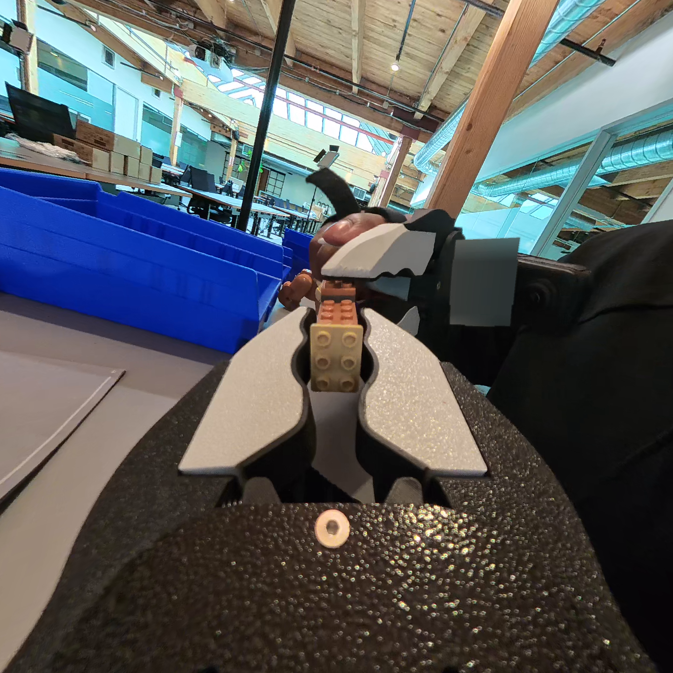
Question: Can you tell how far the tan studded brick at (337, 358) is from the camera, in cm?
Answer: It's roughly 10.1 cm from the lens.

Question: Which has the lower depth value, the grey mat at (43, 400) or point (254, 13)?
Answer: The grey mat at (43, 400) is closer to the camera.

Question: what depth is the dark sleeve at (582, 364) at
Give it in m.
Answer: Roughly 0.247 m from the viewpoint.

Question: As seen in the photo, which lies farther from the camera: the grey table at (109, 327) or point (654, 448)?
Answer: That's the grey table at (109, 327).

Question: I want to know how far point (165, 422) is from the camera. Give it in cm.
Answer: That's 7.2 cm.

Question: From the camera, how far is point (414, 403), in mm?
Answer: I'd estimate 78 mm.

